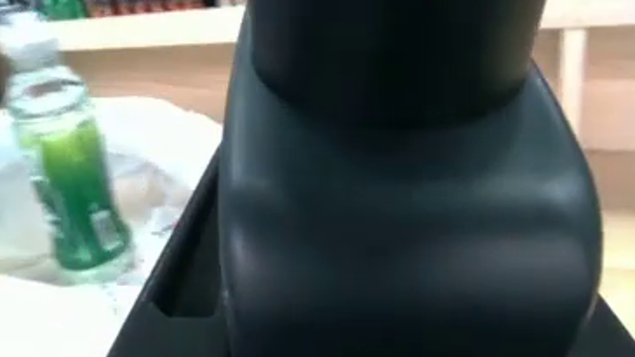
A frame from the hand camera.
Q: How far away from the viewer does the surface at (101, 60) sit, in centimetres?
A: Around 78 cm.
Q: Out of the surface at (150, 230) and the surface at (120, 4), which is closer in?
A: The surface at (150, 230).
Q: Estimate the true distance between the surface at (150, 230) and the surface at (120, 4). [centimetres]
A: Around 206 cm.
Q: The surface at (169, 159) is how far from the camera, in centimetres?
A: Around 57 cm.
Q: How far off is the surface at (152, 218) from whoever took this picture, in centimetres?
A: Around 56 cm.
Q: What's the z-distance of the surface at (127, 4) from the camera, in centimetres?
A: Around 233 cm.
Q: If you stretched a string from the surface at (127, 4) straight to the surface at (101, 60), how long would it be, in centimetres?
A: Around 172 cm.
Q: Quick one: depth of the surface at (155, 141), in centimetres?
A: Around 58 cm.
